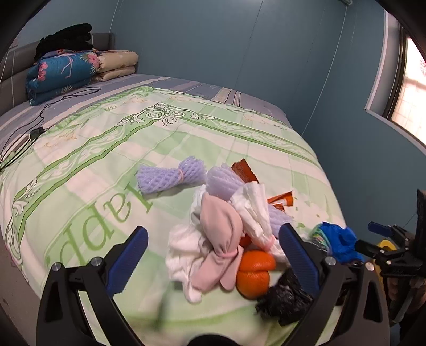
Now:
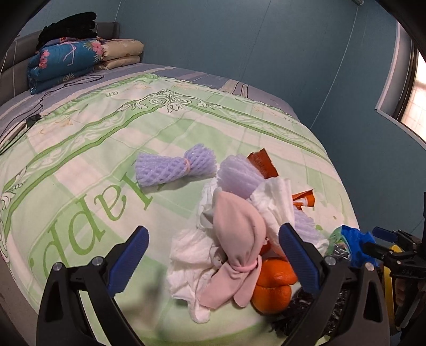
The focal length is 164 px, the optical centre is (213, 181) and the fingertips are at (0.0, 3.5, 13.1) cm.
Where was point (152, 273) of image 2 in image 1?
[153, 262]
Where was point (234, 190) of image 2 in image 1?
[218, 194]
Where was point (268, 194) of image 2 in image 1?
[245, 196]
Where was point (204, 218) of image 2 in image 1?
[194, 216]
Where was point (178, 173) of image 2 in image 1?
[174, 182]
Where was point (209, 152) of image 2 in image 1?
[199, 163]
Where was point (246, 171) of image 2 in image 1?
[227, 178]
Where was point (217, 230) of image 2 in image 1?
[203, 225]
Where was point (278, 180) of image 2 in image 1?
[252, 184]
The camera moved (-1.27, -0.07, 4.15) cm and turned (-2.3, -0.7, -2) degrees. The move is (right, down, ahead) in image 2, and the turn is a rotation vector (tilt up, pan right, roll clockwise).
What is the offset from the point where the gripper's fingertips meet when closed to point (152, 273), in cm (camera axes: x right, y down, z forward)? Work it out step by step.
Same point in image 1: (153, 262)
Lens distortion: too large to triangulate
Depth ≈ 13.7 cm
Right of the camera ≈ -6.1 cm
Down from the camera ≈ 9.2 cm
Offset = (right, down, depth) − fingertips = (-6.1, 9.2, 13.7) − (0.0, 3.5, 13.1) = (-6.1, 5.7, 0.6) cm
If I closed now, would that point be between the fingertips? no
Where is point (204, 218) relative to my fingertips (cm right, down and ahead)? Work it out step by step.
Same point in image 1: (194, 216)
Lens distortion: too large to triangulate
Depth ≈ 14.2 cm
Right of the camera = (x − centre x) × depth / focal length = (204 − 213) × 14.2 / 164 = -0.8 cm
Down from the camera = (y − centre y) × depth / focal length = (218 − 181) × 14.2 / 164 = 3.2 cm
Offset = (right, down, depth) − fingertips = (-0.8, 3.2, 14.2) − (0.0, 3.5, 13.1) = (-0.8, -0.3, 1.1) cm
If I closed now, would that point be between the fingertips? maybe
